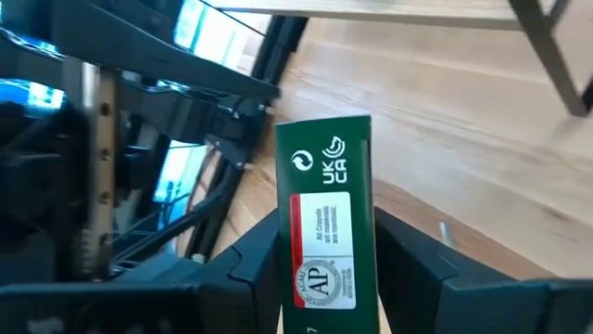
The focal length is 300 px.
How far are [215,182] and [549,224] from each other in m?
0.521

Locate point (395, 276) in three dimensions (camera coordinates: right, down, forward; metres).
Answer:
(0.025, 0.029, 0.080)

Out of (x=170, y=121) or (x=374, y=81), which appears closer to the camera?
(x=374, y=81)

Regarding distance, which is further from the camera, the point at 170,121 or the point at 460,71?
the point at 170,121

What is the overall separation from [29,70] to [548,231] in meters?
0.331

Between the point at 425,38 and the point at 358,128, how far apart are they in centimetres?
32.2

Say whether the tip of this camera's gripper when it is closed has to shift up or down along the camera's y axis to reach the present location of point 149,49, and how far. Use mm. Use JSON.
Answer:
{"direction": "up", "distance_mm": 72}

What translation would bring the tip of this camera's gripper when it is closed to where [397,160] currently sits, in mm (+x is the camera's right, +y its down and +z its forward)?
(95, -28, 230)

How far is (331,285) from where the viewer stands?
0.255 feet

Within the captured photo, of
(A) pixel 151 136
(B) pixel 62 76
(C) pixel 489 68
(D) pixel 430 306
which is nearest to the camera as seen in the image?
(D) pixel 430 306

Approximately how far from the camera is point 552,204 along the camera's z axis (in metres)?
0.232

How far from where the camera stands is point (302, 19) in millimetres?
510

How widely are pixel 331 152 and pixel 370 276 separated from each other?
33mm

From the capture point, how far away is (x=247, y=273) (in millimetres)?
61

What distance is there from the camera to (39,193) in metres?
0.114

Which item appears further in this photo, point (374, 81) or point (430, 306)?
point (374, 81)

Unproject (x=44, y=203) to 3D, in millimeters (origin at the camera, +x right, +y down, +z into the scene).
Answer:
(-100, 13, 116)

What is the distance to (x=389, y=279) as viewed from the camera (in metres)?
0.083

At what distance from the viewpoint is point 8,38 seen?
112mm

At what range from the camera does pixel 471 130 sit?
286mm

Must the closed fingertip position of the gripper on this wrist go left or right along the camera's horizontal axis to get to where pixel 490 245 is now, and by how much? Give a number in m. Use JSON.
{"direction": "right", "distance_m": 0.151}

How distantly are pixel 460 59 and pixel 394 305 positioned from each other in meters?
0.302

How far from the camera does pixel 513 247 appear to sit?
245mm

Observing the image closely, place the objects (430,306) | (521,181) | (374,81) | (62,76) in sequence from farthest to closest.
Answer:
(374,81), (521,181), (62,76), (430,306)

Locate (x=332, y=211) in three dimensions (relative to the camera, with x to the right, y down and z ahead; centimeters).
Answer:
(0.8, 1.1, 7.8)

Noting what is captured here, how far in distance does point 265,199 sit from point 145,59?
0.385 m

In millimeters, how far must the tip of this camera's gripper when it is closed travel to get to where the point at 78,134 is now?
112
